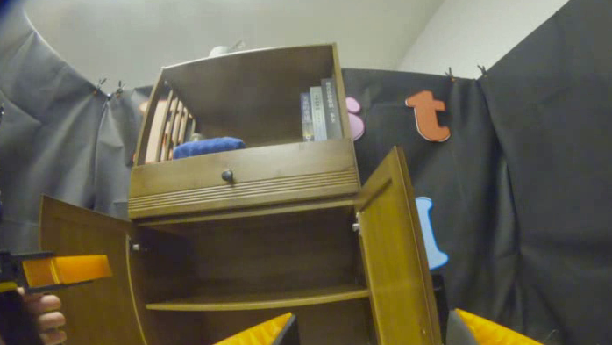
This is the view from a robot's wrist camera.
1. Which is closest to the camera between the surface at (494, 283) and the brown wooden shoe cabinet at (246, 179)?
The brown wooden shoe cabinet at (246, 179), by the look of it.
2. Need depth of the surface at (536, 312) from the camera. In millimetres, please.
Close to 691 mm.
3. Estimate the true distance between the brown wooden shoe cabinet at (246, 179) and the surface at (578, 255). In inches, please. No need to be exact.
Estimated: 42 in.
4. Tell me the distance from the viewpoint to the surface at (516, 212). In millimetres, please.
924 mm, roughly.
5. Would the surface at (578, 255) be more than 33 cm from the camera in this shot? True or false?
True
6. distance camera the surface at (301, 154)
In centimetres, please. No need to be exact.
The camera is 63 cm from the surface at (301, 154).
